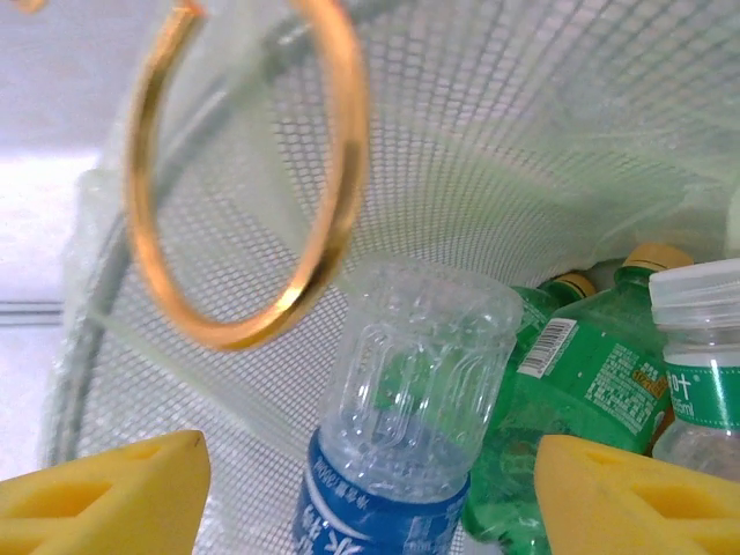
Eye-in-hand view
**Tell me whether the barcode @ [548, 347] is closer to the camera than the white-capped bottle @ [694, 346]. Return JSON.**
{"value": false}

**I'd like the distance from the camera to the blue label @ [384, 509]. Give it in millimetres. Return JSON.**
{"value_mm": 147}

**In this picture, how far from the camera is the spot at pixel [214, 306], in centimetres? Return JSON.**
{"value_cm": 14.4}

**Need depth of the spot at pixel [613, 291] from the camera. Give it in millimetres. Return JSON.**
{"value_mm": 216}

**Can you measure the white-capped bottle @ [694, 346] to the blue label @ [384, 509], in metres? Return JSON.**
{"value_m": 0.109}

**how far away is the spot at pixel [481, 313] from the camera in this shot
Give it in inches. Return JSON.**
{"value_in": 6.0}

